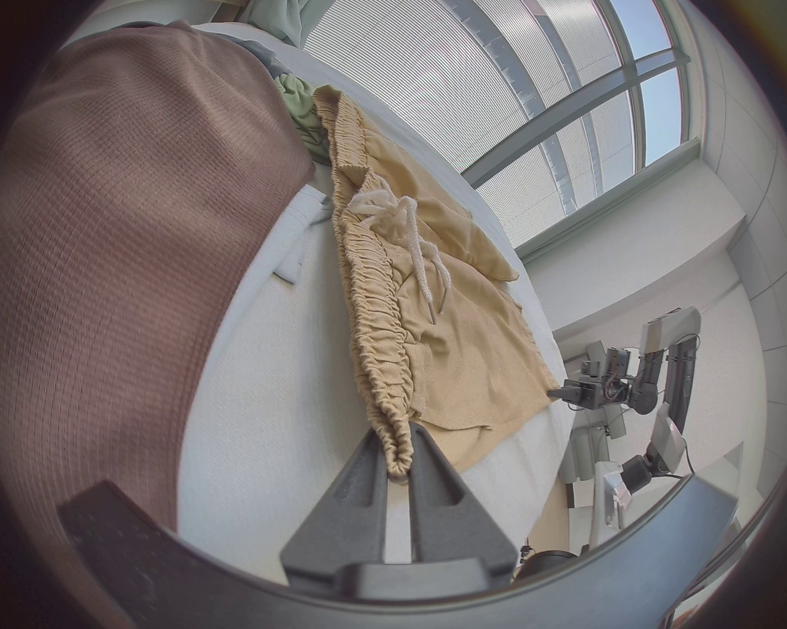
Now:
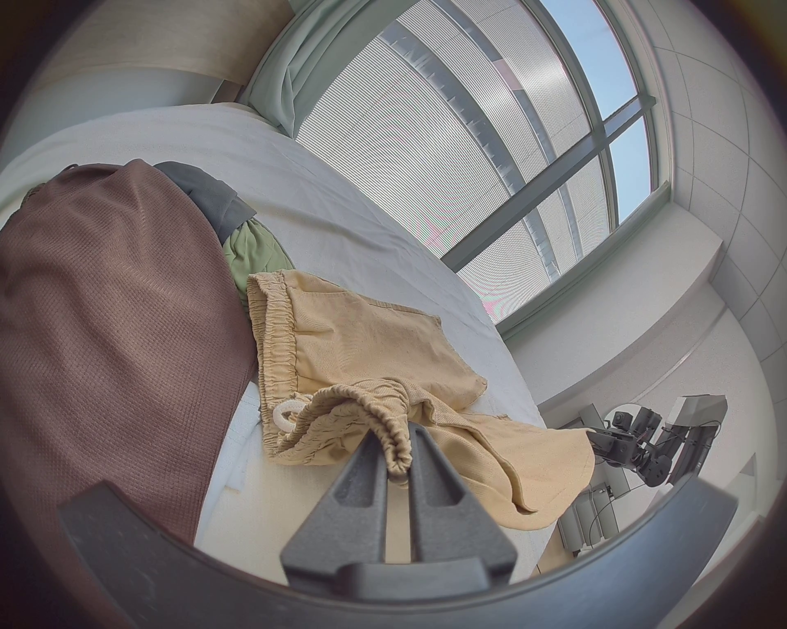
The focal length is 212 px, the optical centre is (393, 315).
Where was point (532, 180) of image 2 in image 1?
[554, 105]
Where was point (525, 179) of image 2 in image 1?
[547, 106]
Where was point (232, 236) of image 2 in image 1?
[281, 76]
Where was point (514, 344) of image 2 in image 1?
[529, 270]
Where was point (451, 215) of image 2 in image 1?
[468, 132]
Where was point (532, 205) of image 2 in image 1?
[552, 129]
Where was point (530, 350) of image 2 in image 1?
[543, 280]
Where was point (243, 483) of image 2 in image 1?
[298, 277]
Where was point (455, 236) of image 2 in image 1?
[471, 155]
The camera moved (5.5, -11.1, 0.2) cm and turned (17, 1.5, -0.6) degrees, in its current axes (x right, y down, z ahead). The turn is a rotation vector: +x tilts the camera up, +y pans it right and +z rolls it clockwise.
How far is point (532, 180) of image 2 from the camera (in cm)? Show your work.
In image 1: (554, 105)
Lens distortion: too large to triangulate
Depth ≈ 114.6 cm
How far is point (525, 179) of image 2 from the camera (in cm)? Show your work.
In image 1: (547, 106)
Lens distortion: too large to triangulate
Depth ≈ 115.2 cm
